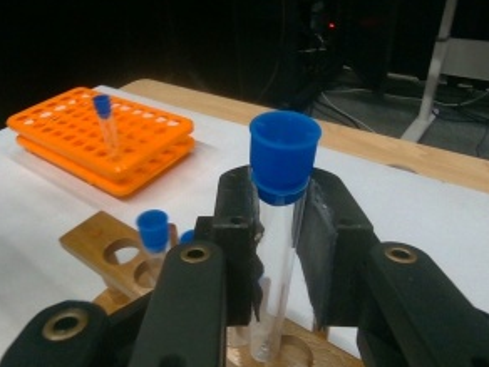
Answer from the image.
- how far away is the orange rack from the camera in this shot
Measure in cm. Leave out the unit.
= 45.6
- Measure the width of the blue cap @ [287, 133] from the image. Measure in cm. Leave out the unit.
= 1.3
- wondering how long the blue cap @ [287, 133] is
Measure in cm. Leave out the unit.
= 1.9
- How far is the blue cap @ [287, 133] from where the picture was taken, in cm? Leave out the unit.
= 7.3
